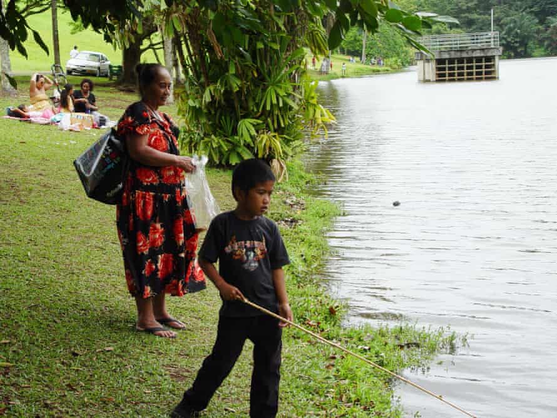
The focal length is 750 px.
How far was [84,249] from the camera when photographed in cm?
718

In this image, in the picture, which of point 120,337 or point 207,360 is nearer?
point 207,360

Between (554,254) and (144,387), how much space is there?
622cm

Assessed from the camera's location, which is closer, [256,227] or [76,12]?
[256,227]

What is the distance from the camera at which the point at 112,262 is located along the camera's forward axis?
22.6 ft

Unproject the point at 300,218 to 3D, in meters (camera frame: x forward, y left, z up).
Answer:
(10.27, -0.29, -0.12)

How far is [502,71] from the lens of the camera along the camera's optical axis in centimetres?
6975

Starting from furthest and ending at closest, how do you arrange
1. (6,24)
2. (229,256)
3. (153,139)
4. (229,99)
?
1. (229,99)
2. (6,24)
3. (153,139)
4. (229,256)

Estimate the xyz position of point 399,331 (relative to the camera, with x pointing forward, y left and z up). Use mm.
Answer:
(6336, -1021, -1032)

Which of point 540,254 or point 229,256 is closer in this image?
point 229,256

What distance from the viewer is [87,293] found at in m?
5.88

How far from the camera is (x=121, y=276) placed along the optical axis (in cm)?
648

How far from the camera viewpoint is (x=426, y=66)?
61.0 metres

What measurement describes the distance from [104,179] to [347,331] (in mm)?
2430

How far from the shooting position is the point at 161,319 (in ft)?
17.4

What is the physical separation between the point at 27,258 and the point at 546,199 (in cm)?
856

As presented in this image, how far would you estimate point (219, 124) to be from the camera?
12.4 metres

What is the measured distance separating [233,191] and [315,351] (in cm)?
221

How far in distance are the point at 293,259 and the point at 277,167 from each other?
437 centimetres

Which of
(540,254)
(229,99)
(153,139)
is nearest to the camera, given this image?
(153,139)

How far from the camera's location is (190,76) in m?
12.4

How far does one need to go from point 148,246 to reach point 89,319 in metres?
0.91

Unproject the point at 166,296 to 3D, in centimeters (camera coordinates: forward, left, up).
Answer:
(616, 92, -72)
